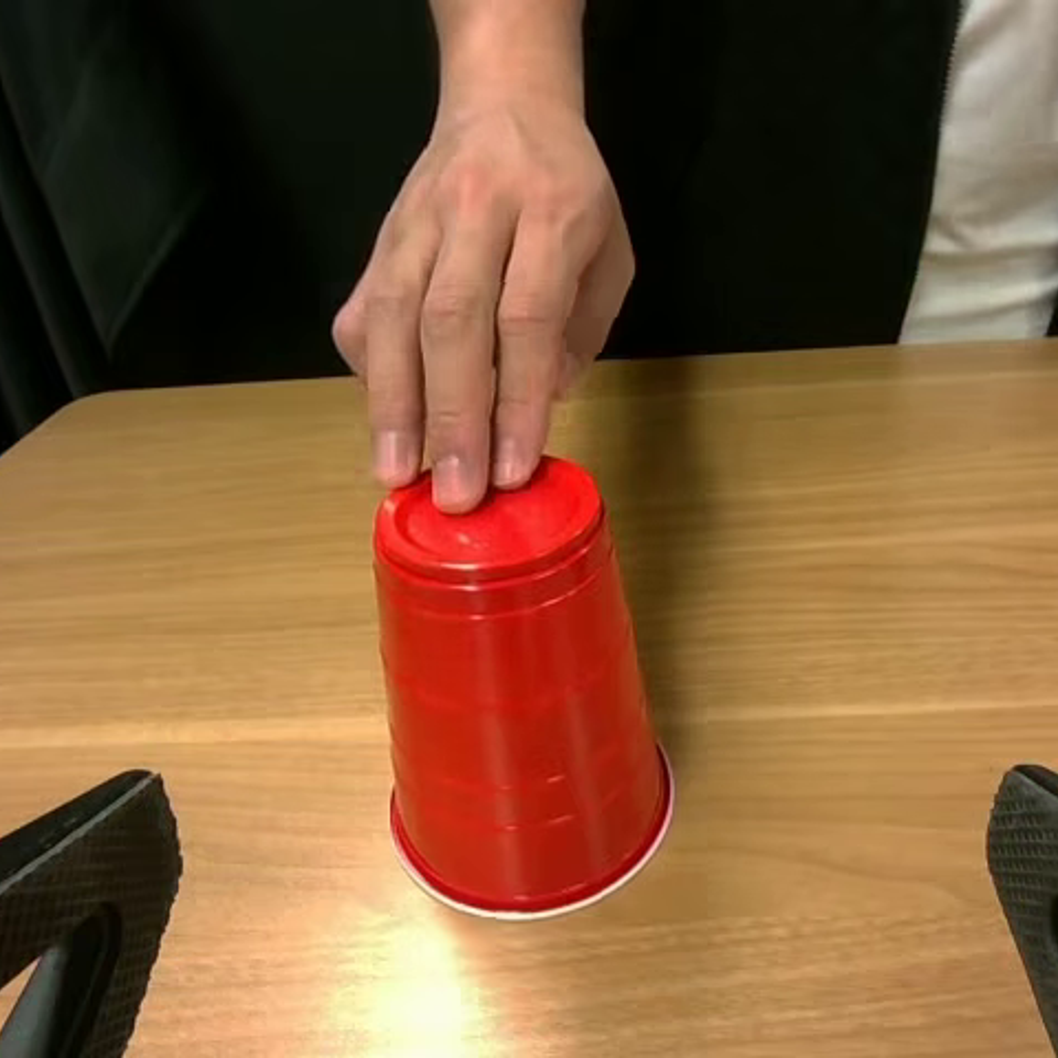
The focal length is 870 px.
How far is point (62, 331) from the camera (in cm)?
68.6
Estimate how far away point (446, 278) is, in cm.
22.1
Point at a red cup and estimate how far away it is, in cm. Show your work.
Position in the image: (534, 792)
Opposite edges: (388, 710), (638, 673)
Size in pixels = sqrt((638 - 388)^2 + (710 - 673)^2) = 253 px
True size ≈ 7.1 cm
Depth = focal length * true size / size in pixels = 870 * 7.1 / 253 = 24.4 cm
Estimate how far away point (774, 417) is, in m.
0.52
